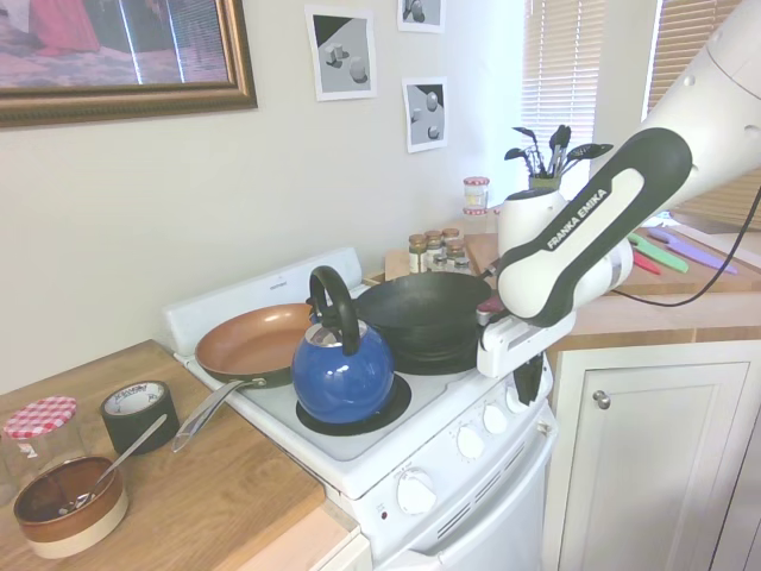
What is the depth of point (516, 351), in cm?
67.8
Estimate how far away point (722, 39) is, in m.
0.366
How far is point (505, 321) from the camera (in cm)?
66.7
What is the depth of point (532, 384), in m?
0.742
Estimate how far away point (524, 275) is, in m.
0.514
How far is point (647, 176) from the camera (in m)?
0.402
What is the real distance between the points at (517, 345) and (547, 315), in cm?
16.8
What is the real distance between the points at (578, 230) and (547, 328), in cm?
28.6
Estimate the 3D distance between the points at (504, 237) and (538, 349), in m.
0.193
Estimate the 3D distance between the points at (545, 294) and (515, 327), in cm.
16.5
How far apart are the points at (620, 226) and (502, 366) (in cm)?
29.5
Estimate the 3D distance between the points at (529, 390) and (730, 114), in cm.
48.3
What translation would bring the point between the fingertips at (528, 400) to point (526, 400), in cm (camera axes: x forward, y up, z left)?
-1.3, 0.3, 0.8
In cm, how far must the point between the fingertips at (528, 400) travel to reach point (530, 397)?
1.9
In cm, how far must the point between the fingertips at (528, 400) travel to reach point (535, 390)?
2.5
